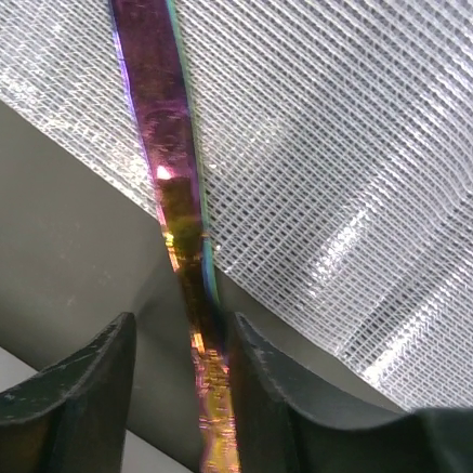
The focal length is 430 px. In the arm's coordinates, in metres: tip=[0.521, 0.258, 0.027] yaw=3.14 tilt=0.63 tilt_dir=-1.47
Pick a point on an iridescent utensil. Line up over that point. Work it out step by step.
Iridescent utensil: pixel (145, 31)
Going straight down, the gripper lands at: (180, 318)
Error right in the image ≈ -0.009 m
Error up in the image ≈ 0.092 m
Image right, in the arm's axes = (cos(yaw), sin(yaw)) = (cos(3.14), sin(3.14)) = (-1.000, 0.002)
Image up, in the arm's axes = (-sin(yaw), cos(yaw)) = (-0.002, -1.000)
Move = error right × image right + error up × image up = -0.009 × (-1.000, 0.002) + 0.092 × (-0.002, -1.000) = (0.009, -0.092) m
New position = tip + move = (0.521, 0.258) + (0.009, -0.092) = (0.530, 0.166) m
Length of the move = √(0.009² + (-0.092)²) = 0.092 m
Lined up already (within 0.02 m)? 0.092 ≥ 0.02, so no
